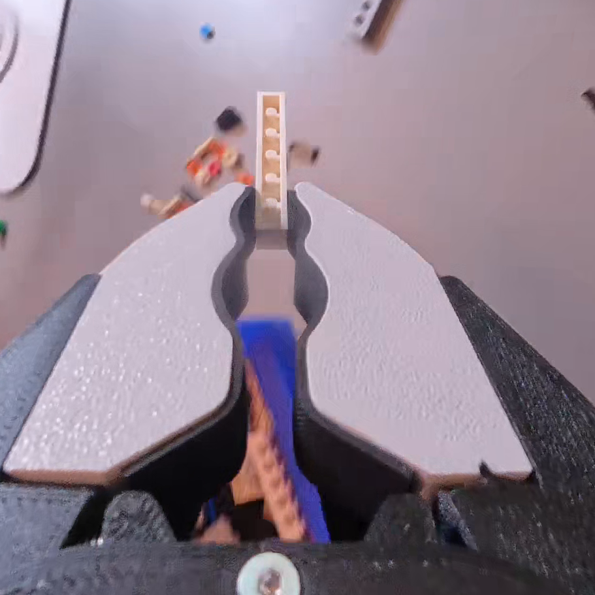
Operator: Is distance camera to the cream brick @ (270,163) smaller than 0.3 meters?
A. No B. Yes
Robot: B
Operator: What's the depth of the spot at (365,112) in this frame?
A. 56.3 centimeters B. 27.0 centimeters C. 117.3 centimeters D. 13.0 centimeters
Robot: B
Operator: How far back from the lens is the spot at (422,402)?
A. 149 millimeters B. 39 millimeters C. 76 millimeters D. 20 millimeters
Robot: C
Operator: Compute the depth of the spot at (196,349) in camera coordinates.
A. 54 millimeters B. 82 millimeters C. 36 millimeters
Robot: B
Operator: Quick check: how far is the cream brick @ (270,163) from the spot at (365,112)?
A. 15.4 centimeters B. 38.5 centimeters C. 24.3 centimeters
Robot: A
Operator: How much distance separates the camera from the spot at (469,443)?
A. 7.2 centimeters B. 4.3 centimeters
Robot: A
